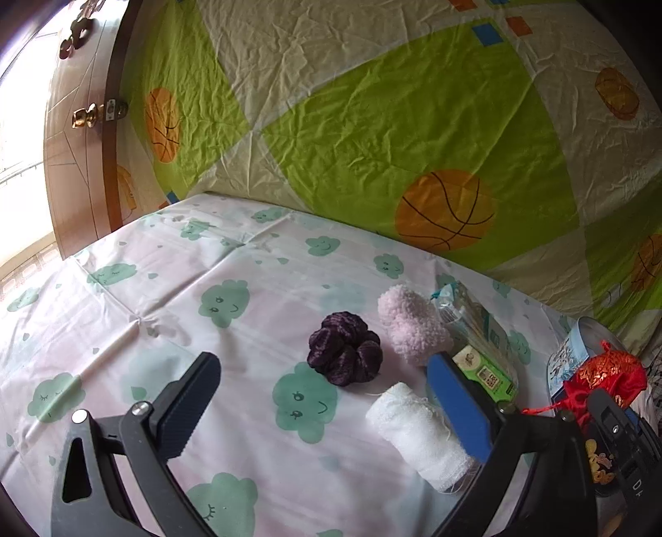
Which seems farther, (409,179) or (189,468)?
(409,179)

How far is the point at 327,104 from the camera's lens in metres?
0.290

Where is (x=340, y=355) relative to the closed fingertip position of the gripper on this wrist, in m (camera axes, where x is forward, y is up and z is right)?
(0.037, -0.015, 0.012)

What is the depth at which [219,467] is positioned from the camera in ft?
0.353

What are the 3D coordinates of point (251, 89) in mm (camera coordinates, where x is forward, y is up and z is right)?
(298, 302, -113)

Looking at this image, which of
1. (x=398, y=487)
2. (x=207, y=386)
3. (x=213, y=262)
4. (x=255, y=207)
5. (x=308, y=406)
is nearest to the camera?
(x=207, y=386)

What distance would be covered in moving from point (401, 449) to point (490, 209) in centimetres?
33.8

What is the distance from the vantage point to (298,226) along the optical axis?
39.1 centimetres

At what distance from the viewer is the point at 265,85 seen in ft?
0.955

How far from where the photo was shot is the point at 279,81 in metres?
0.285

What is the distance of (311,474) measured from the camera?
0.117 meters

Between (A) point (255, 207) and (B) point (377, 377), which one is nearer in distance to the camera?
(B) point (377, 377)

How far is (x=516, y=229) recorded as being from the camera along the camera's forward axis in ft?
0.998

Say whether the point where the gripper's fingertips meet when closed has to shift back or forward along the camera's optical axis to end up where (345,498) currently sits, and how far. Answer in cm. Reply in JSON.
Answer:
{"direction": "back", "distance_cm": 2.4}

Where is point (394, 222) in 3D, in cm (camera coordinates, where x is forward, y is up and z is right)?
(37.1, 9.2, 10.9)

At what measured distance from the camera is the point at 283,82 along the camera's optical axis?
0.284 meters

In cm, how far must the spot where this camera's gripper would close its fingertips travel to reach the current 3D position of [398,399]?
6.1

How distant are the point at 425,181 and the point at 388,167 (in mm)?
56

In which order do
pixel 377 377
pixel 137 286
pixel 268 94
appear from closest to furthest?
pixel 377 377 → pixel 137 286 → pixel 268 94

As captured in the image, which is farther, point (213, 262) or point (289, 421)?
point (213, 262)

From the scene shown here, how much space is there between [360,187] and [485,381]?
0.979 ft

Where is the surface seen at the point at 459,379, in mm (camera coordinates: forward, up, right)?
(83, -38, 53)

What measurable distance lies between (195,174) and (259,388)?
0.441 metres

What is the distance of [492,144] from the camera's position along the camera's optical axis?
24.5 cm

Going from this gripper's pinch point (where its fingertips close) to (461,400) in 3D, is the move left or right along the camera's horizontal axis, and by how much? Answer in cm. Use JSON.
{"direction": "right", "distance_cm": 5.2}

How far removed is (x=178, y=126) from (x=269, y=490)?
55.4 centimetres

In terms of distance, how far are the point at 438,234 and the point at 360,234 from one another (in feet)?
0.411
